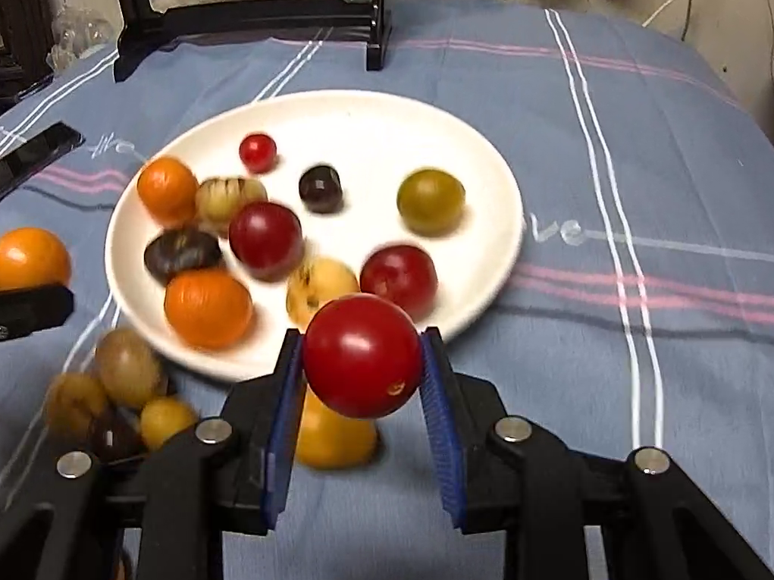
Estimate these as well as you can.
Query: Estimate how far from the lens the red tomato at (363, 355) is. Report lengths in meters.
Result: 0.104 m
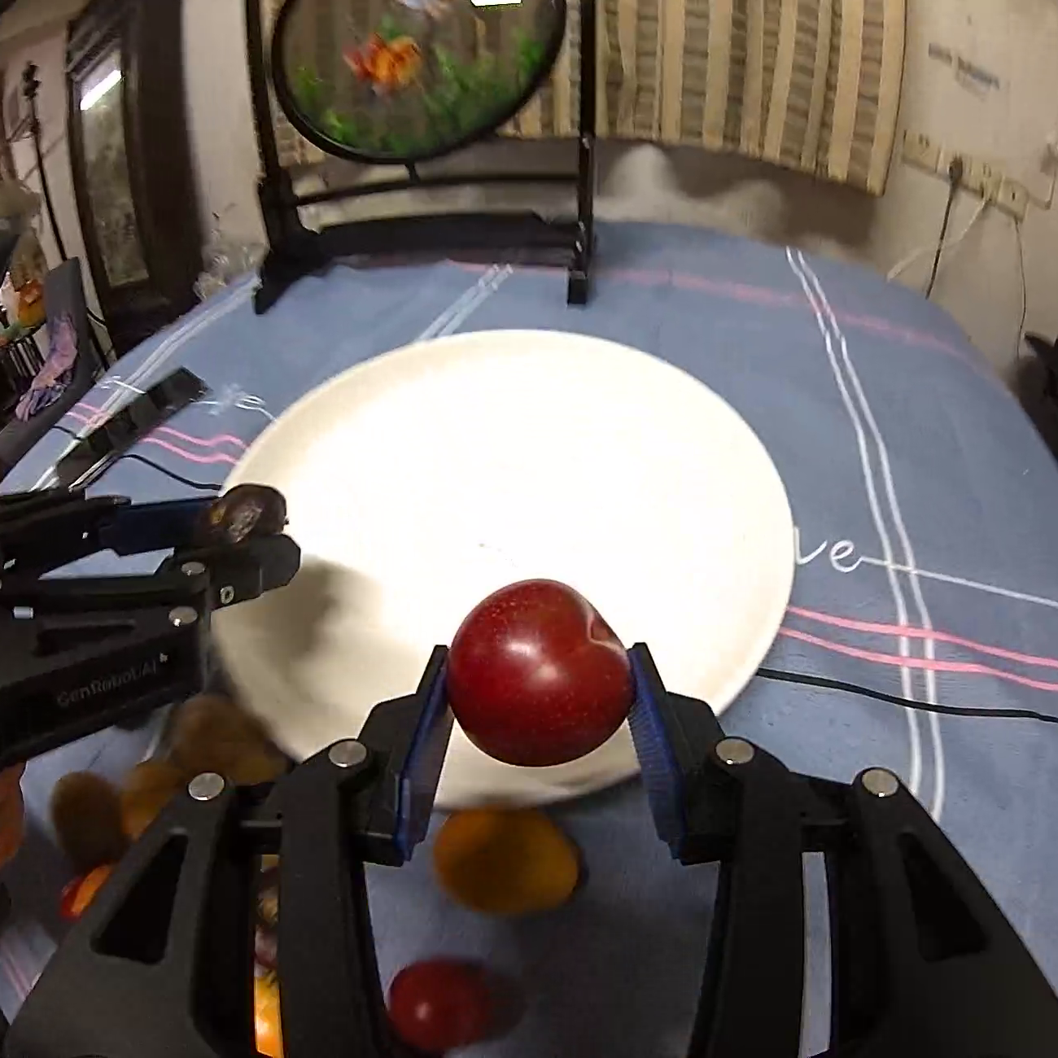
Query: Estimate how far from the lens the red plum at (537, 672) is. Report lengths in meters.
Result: 0.091 m
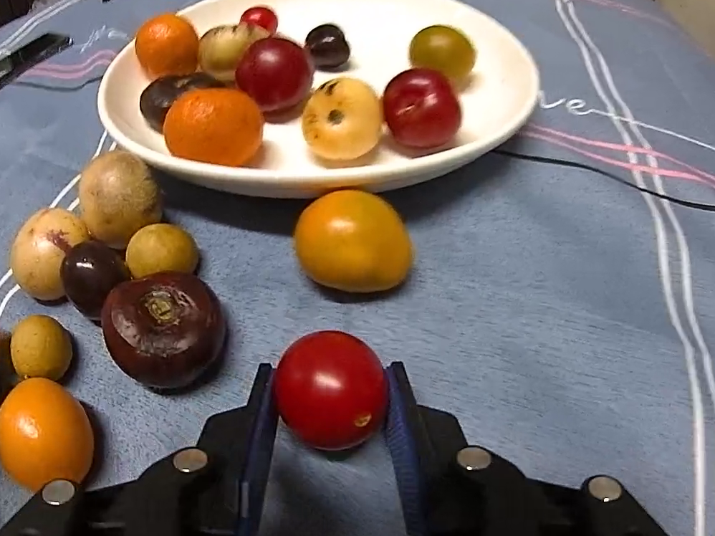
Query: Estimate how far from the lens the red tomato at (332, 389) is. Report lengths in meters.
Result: 0.101 m
